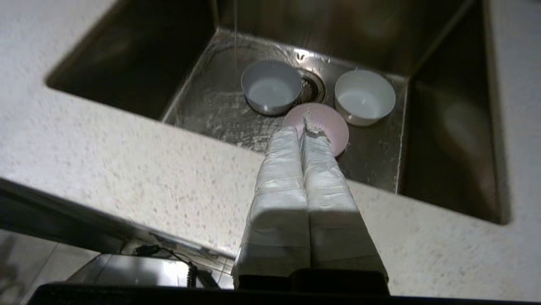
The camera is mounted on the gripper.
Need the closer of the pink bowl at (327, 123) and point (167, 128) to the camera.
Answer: Point (167, 128).
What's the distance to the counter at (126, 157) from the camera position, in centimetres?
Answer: 24.9cm.
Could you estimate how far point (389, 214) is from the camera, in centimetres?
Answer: 23.9cm.
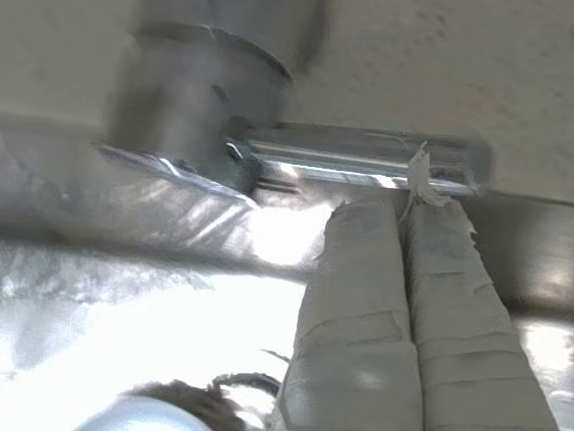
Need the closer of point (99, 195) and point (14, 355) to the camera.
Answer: Point (99, 195).
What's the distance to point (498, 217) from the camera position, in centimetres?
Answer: 26.6cm.
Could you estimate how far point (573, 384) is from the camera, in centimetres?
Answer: 42.7cm.
